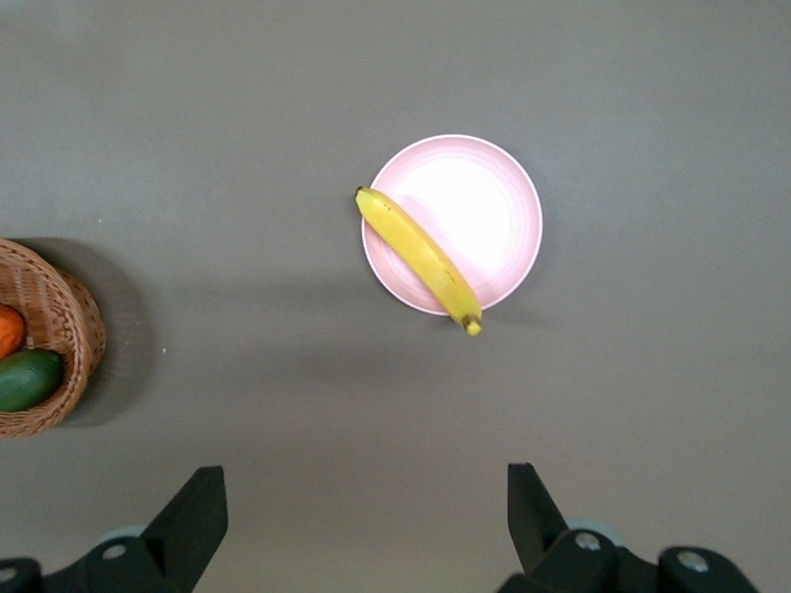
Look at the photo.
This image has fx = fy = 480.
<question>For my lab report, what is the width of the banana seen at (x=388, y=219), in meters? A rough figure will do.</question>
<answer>0.04</answer>
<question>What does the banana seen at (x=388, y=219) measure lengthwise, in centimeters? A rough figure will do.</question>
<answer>19</answer>
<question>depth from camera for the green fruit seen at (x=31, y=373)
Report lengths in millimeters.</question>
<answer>558</answer>
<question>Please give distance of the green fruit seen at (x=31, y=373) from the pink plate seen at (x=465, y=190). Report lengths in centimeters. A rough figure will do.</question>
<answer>55</answer>
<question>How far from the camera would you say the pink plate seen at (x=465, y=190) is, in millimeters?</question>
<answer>532</answer>
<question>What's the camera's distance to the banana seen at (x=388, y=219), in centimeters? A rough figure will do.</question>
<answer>50</answer>
